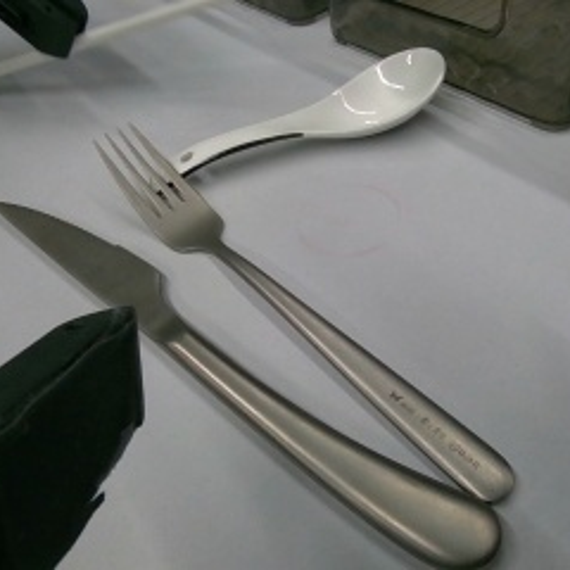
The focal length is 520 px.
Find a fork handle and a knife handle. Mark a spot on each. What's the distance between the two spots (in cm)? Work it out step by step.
Fork handle: at (452, 445), depth ≈ 13.3 cm
Knife handle: at (440, 523), depth ≈ 12.3 cm
Gap across the image ≈ 1.6 cm
Depth gap = 13.3 - 12.3 = 1.0 cm
Total distance = √(gap across the image² + depth gap²) = √(1.6² + 1.0²) = 1.9 cm
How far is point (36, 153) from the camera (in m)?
0.25
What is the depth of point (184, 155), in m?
0.22
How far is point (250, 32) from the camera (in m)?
0.30
